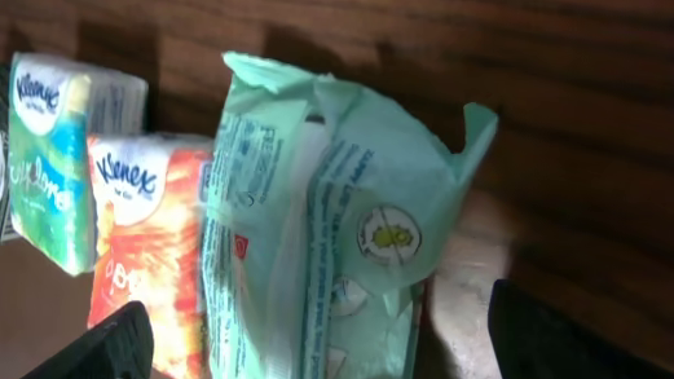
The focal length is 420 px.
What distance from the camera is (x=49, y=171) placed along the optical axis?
13.9 centimetres

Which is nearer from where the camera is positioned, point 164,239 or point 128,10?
point 164,239

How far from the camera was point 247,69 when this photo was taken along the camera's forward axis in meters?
0.112

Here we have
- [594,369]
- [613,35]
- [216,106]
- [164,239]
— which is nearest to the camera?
[594,369]

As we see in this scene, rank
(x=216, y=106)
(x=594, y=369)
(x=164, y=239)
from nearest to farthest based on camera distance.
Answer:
(x=594, y=369) → (x=164, y=239) → (x=216, y=106)

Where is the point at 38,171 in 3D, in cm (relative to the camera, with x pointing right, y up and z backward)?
(-10.8, 0.6, -14.3)

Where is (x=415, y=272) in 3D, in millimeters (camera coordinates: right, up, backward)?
(16, -17, -87)

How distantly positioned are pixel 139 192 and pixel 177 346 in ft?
0.154

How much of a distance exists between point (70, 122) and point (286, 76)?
8.0cm

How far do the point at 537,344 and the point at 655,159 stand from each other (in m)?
0.045

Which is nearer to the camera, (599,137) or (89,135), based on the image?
(599,137)

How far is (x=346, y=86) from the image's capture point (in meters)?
0.098

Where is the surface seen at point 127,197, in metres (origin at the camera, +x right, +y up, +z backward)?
(-0.064, -0.002, -0.123)

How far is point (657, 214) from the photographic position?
0.090m

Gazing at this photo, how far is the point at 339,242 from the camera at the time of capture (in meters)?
0.087

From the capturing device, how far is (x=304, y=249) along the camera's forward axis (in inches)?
3.47

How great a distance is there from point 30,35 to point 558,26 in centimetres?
21.9

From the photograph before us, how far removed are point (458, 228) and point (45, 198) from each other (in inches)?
5.47

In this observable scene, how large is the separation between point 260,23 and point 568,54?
84 millimetres

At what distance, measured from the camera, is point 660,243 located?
90 mm

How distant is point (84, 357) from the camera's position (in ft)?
0.214

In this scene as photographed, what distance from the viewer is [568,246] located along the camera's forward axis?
0.098m
